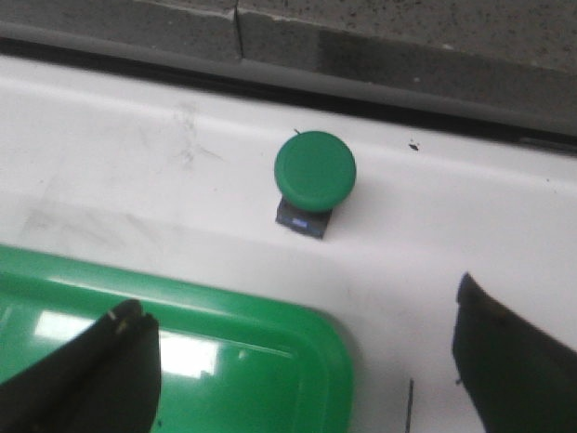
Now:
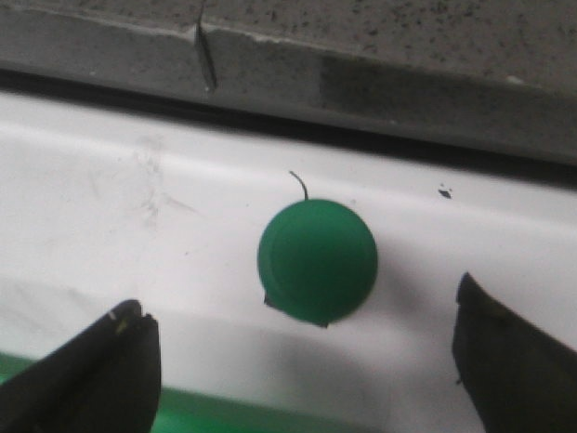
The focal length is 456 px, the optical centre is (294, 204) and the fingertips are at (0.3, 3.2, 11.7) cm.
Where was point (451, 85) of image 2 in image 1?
[406, 51]
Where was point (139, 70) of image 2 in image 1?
[190, 43]
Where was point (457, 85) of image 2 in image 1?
[410, 51]
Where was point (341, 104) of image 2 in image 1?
[332, 68]
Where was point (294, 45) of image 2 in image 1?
[300, 22]
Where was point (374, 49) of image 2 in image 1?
[354, 25]
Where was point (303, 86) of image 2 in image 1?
[305, 54]
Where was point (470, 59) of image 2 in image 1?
[418, 33]
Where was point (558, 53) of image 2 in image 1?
[478, 29]
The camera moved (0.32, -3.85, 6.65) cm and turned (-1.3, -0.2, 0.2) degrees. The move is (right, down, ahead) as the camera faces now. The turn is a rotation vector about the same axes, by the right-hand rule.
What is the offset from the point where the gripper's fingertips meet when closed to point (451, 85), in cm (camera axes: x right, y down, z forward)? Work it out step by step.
Same point in image 1: (406, 51)
Lens distortion: small
Without the rotation = (406, 51) rotated by (1.3, 0.2, -0.2) degrees = (408, 39)
Parallax in y = 39 − 85 = -46 px
Pixels from centre = 39 − 204 = -165 px
Depth = (focal length × move down − pixels from centre × move ahead) ÷ parallax = (456 × (-3.85) − (-165) × 6.65) ÷ (-46) = (-1755.6 − (-1097.25)) ÷ (-46) = -658.35 ÷ (-46) = 14.3 cm
Right of the camera = (x − centre x) × depth ÷ focal length = (451 − 294) × 14.3 ÷ 456 = 4.9 cm
Down from the camera = (y − centre y) × depth ÷ focal length = (85 − 204) × 14.3 ÷ 456 = -3.7 cm
From the fingertips = (right, down, depth) − fingertips = (4.9, -3.7, 14.3) − (0.3, 3.2, 11.7) = (4.6, -6.9, 2.6) cm
Would the fingertips close on that exact spot? no
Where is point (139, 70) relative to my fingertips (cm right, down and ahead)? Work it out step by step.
Same point in image 1: (190, 43)
Lens distortion: small
Without the rotation = (190, 43) rotated by (1.3, 0.2, -0.2) degrees = (190, 32)
Parallax in x = 190 − 139 = 51 px
Pixels from centre = 190 − 294 = -104 px
Depth = (focal length × move right − pixels from centre × move ahead) ÷ parallax = (456 × 0.32 − (-104) × 6.65) ÷ 51 = (145.92 − (-691.6)) ÷ 51 = 837.52 ÷ 51 = 16.4 cm
Right of the camera = (x − centre x) × depth ÷ focal length = (139 − 294) × 16.4 ÷ 456 = -5.6 cm
Down from the camera = (y − centre y) × depth ÷ focal length = (70 − 204) × 16.4 ÷ 456 = -4.8 cm
From the fingertips = (right, down, depth) − fingertips = (-5.6, -4.8, 16.4) − (0.3, 3.2, 11.7) = (-5.9, -8.0, 4.7) cm
Would the fingertips close on that exact spot? no
